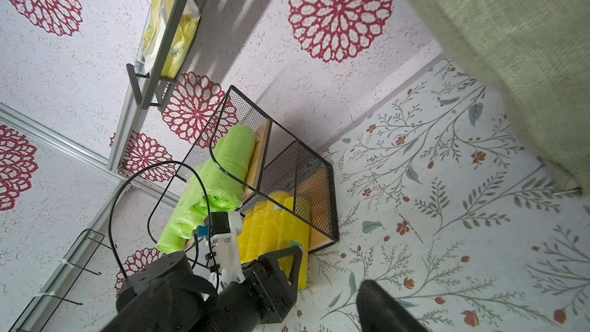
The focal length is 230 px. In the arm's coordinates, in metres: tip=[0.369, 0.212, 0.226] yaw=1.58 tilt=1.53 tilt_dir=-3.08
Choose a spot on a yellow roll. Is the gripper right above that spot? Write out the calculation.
Yellow roll: at (293, 235)
Spot straight below the gripper: below the image
Gap right in the image ≈ -0.138 m
Gap up in the image ≈ 0.224 m
Image right, in the arm's axes = (cos(yaw), sin(yaw)) = (cos(1.58), sin(1.58)) = (-0.009, 1.000)
Image up, in the arm's axes = (-sin(yaw), cos(yaw)) = (-1.000, -0.009)
Move = gap right × image right + gap up × image up = -0.138 × (-0.009, 1.000) + 0.224 × (-1.000, -0.009) = (-0.223, -0.140) m
Target = tip + move = (0.369, 0.212) + (-0.223, -0.140) = (0.146, 0.072) m
Distance to move = √((-0.223)² + (-0.140)²) = 0.263 m
Lined up (within 0.02 m)? 0.263 ≥ 0.02, so no
